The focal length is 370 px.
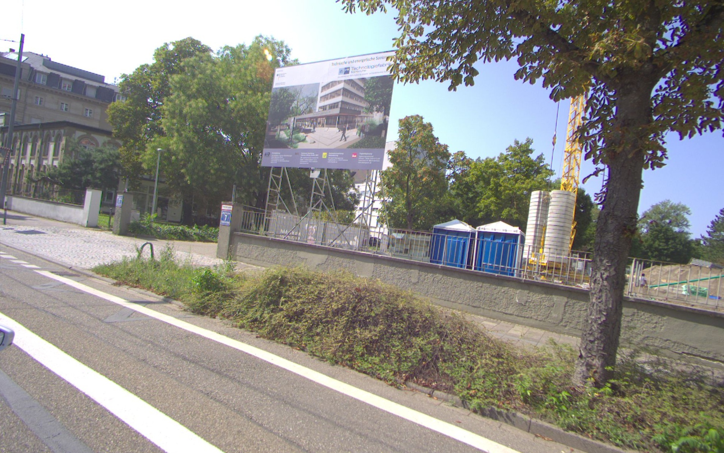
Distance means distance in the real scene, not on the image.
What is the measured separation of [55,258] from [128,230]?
811cm

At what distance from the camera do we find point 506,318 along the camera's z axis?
8445 millimetres

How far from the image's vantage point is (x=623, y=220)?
161 inches

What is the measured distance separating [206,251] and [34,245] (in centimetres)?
531

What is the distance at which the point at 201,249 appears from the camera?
1579 cm

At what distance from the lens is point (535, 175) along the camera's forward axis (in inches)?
1293

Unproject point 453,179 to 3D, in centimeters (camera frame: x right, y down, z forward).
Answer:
(971, -592, 4039)

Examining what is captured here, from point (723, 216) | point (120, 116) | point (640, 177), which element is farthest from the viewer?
point (723, 216)

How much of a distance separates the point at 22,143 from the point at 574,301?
175 feet

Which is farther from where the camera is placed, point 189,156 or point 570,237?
point 570,237

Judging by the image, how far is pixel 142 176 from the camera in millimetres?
32892

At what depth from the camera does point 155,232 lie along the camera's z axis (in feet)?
57.8

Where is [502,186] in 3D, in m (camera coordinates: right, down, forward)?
(12.20, -4.26, 32.74)

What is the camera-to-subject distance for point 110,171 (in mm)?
30159

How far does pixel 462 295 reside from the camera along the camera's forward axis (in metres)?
8.98

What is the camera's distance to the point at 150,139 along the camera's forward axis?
28.8m

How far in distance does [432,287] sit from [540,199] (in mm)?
22570

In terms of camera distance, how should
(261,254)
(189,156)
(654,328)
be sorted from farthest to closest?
(189,156) > (261,254) > (654,328)

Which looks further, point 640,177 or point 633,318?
point 633,318

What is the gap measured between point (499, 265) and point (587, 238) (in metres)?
64.7

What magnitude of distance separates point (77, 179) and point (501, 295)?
1344 inches

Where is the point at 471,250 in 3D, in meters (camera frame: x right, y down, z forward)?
(2.99, 0.36, 10.29)
